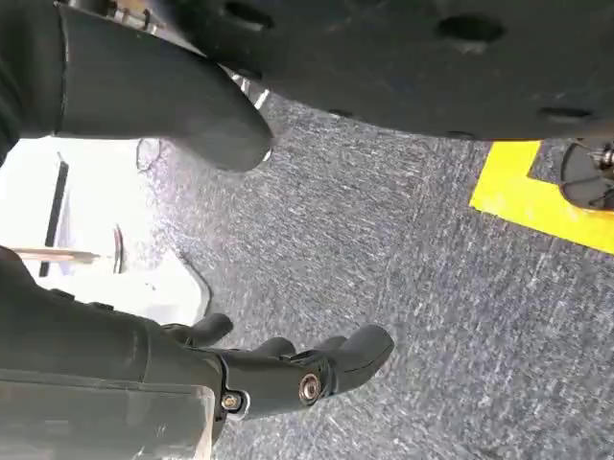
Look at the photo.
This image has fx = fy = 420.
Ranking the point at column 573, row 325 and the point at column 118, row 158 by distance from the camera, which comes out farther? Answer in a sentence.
Between the point at column 573, row 325 and the point at column 118, row 158, the greater distance from the camera belongs to the point at column 118, row 158.
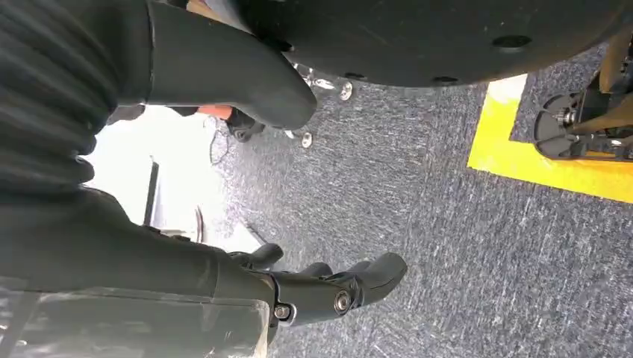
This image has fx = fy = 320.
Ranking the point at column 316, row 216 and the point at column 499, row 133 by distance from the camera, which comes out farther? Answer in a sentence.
Between the point at column 316, row 216 and the point at column 499, row 133, the greater distance from the camera belongs to the point at column 316, row 216.
